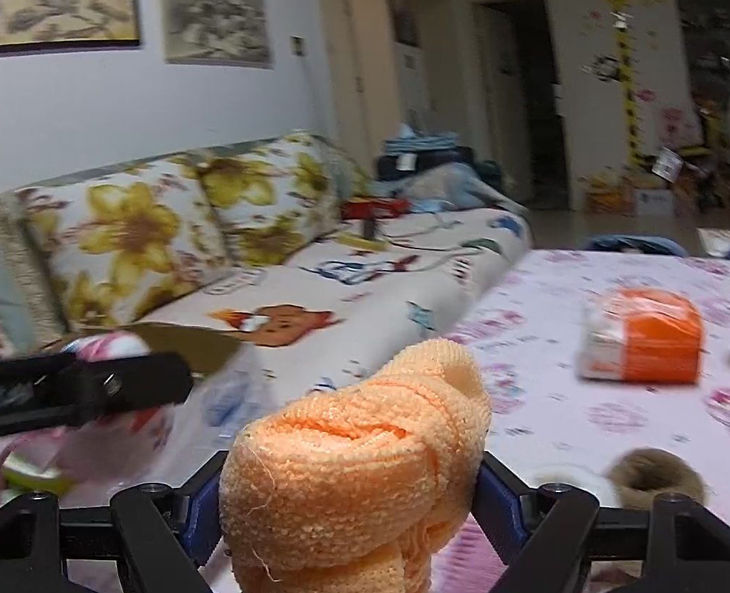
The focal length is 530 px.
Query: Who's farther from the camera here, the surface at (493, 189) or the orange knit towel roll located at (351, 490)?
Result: The surface at (493, 189).
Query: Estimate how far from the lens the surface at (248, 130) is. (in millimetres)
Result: 1741 millimetres.
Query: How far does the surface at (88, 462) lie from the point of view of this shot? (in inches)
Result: 5.0 inches.
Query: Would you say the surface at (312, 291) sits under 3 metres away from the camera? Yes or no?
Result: Yes.
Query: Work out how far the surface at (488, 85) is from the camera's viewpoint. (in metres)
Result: 3.763 metres.
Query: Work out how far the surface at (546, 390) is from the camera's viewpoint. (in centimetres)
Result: 44.5 centimetres.
